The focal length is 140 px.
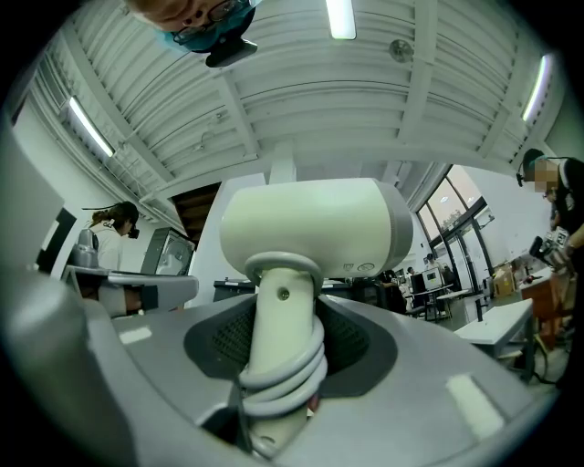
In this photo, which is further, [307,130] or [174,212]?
[174,212]

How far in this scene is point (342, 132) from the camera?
146.9cm

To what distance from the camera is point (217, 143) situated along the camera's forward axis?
5.184 ft

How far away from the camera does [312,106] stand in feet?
3.992

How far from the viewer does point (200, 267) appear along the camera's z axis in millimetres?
1260

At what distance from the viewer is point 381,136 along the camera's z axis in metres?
1.388

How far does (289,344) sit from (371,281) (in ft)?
4.298

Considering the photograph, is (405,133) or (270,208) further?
(405,133)

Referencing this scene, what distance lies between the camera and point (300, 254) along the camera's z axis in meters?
0.090

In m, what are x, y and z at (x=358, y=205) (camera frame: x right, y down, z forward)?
(0.044, -0.016, 0.086)

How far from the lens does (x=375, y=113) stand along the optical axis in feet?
3.923

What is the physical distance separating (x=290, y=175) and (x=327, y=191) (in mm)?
1275

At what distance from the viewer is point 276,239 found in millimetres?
91

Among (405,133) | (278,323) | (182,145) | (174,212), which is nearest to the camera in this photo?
(278,323)

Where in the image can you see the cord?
(284, 378)

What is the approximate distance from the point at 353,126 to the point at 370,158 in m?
0.450

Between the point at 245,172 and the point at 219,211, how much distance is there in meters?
0.639

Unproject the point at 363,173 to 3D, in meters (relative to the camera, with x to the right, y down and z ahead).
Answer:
(2.820, -2.193, 4.868)
